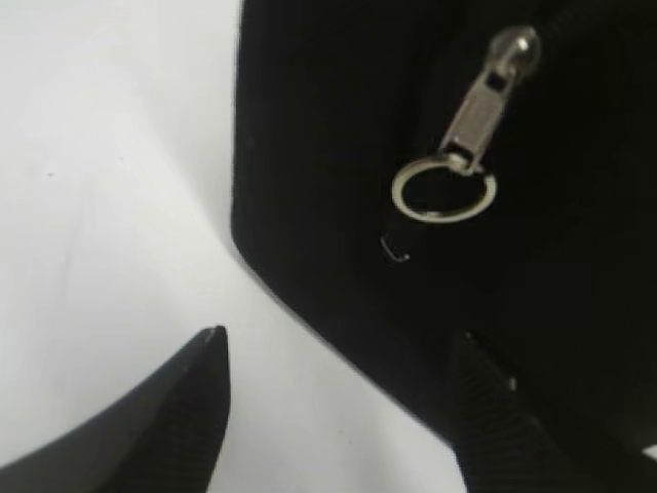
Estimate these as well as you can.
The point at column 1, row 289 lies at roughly 22.8 centimetres from the camera.
